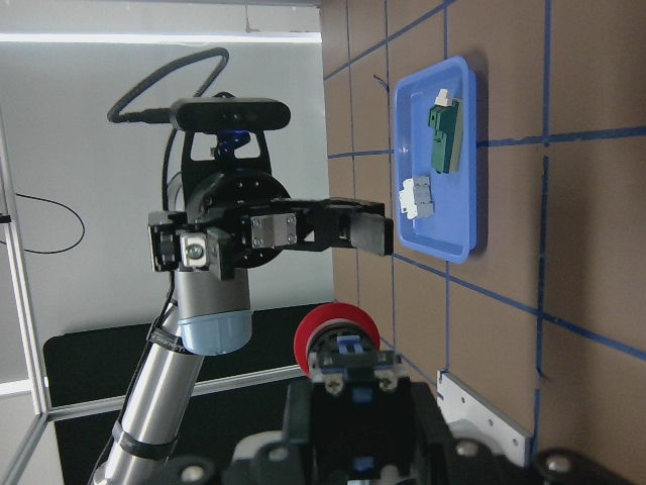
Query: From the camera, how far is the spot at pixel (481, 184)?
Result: Approx. 74.7 cm.
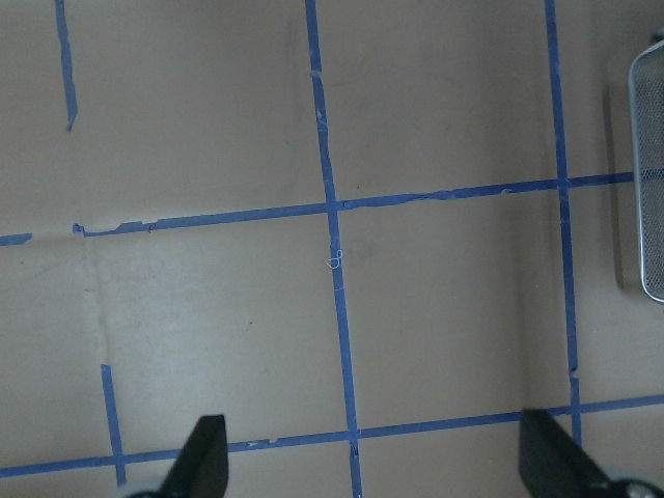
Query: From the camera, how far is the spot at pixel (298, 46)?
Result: Approx. 47.2 cm.
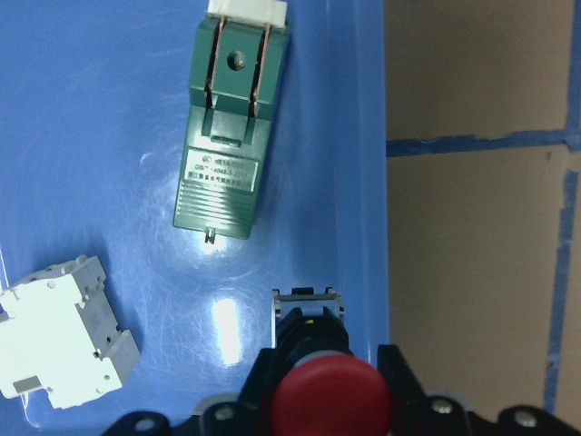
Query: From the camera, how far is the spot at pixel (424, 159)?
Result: Approx. 26.1 cm.
